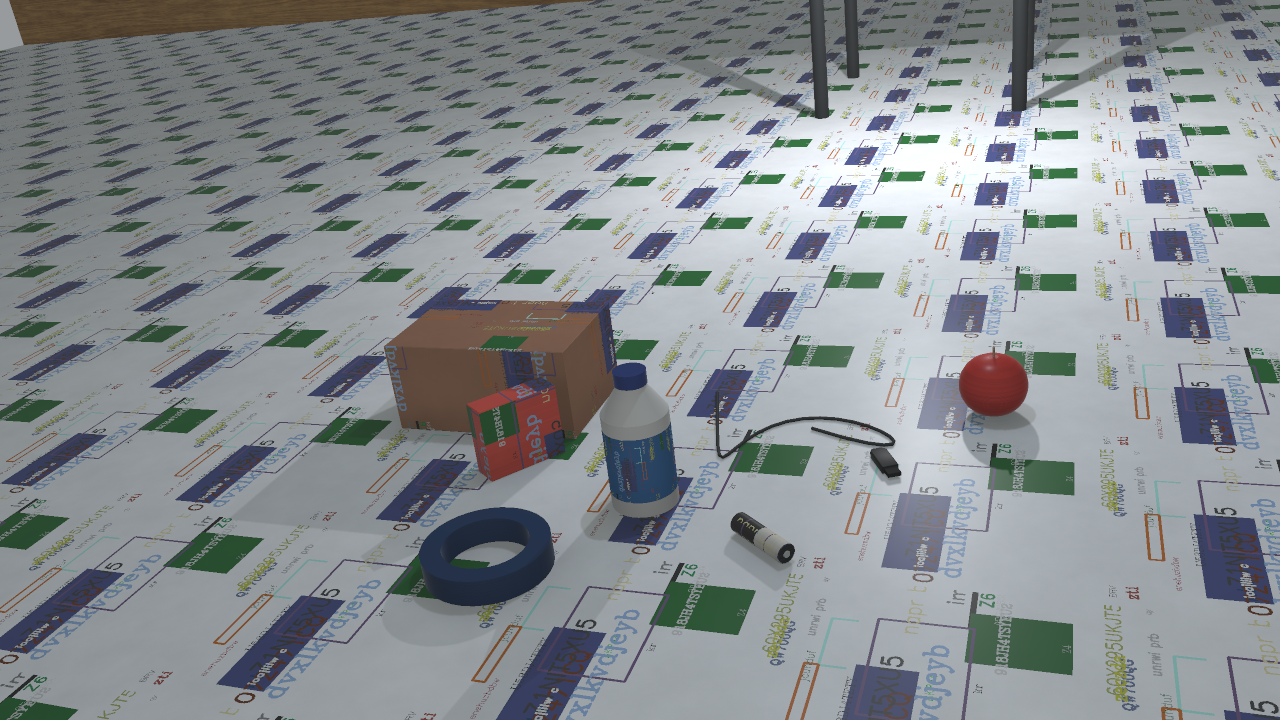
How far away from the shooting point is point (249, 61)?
4.114 m

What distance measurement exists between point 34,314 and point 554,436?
105.3 cm

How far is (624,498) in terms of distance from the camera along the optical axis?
1.030 metres

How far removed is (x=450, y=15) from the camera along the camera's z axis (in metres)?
4.682

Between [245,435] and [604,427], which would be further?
[245,435]

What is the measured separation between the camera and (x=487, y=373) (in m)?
1.185

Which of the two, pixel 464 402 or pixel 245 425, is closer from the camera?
pixel 464 402

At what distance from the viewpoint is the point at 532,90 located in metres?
2.976

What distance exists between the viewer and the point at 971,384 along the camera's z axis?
1.106 metres

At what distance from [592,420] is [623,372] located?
0.741 feet

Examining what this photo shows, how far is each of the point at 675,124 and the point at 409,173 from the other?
0.564m

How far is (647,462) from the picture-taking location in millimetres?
1010

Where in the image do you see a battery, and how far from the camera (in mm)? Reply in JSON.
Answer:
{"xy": [762, 538], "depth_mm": 952}

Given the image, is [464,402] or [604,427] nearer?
[604,427]

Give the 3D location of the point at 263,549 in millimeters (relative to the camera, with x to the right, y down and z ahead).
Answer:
(-345, 174, 1058)

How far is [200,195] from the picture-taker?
2346mm

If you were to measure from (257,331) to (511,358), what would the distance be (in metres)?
0.575

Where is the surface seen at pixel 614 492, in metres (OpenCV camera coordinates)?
(-0.023, 0.119, 1.038)
